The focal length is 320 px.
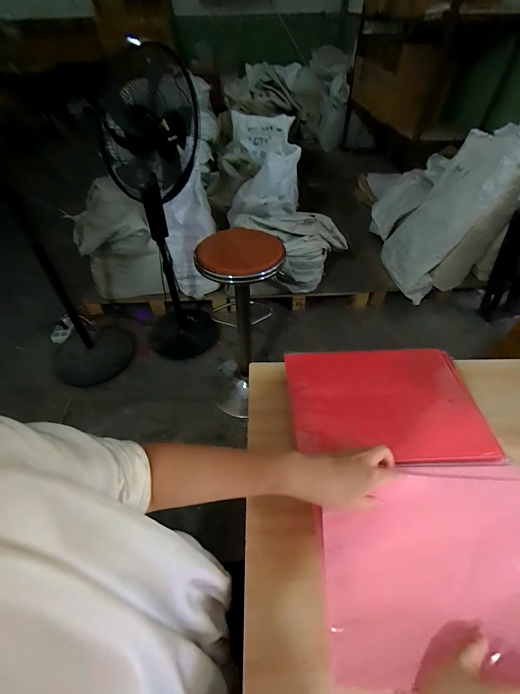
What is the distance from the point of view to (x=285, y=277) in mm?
1789

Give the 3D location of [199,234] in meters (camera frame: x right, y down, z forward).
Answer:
(-0.344, -0.637, 1.817)

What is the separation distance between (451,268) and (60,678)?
2.204 metres

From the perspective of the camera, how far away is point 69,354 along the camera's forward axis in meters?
1.853

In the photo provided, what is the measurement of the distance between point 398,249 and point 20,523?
2186 millimetres

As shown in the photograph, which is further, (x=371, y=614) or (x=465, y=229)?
(x=465, y=229)

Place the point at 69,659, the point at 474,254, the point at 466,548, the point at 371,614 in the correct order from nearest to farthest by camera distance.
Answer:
the point at 69,659, the point at 371,614, the point at 466,548, the point at 474,254

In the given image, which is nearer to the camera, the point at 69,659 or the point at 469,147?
the point at 69,659

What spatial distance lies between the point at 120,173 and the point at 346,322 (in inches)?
57.75

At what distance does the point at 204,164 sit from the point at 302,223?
3.706ft

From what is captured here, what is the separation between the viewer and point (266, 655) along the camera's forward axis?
1.186 ft

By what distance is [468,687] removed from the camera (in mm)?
280

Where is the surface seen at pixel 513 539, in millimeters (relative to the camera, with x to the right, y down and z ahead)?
(310, 236, 394)

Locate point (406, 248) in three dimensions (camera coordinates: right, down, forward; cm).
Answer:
(89.3, -60.1, 195.5)

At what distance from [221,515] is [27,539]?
3.783ft

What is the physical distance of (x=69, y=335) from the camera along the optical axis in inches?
72.72

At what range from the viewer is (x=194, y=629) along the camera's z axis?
0.357m

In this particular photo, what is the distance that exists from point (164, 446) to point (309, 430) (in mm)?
226

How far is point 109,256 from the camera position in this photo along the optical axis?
1810 millimetres

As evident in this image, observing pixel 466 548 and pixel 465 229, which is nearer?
pixel 466 548

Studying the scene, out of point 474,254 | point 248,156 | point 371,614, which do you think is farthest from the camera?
point 248,156

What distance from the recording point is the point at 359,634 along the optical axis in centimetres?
33.4

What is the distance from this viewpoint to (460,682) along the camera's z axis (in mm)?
284
